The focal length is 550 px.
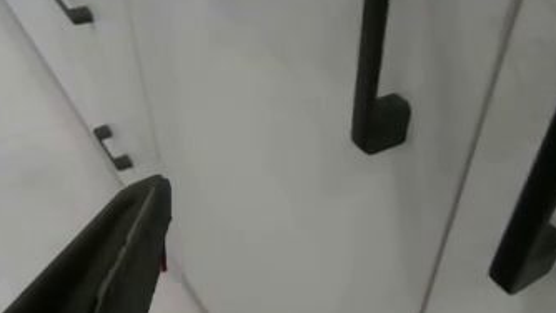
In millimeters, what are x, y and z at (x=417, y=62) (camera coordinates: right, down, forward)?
(53, -35, 204)

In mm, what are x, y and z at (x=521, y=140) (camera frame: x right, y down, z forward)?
(79, -5, 169)

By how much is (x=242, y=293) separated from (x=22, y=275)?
1.855 ft

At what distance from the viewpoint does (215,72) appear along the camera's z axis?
0.396 metres

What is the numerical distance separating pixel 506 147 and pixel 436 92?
36 mm

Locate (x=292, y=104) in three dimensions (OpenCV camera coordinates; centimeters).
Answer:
(0.9, -2.9, 30.5)

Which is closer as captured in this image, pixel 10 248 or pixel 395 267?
pixel 395 267

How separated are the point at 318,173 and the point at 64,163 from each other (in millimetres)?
939

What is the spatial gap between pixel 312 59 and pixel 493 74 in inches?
4.41

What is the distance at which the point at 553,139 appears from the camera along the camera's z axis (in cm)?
13.4

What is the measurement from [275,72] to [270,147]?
0.057 metres

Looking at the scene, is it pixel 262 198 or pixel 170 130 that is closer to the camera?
pixel 262 198

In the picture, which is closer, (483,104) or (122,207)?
(122,207)

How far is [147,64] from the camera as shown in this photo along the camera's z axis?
0.557 m

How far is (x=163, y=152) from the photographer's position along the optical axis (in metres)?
0.617

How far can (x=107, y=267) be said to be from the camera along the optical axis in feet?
0.326

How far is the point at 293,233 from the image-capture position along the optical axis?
36.0 centimetres

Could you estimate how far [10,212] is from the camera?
1040mm

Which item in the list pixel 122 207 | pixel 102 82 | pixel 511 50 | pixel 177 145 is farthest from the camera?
pixel 102 82

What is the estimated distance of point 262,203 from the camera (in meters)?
0.394

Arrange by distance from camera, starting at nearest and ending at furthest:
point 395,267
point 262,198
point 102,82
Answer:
point 395,267, point 262,198, point 102,82

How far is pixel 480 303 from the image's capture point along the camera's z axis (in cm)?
21.0

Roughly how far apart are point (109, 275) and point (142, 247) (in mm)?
15
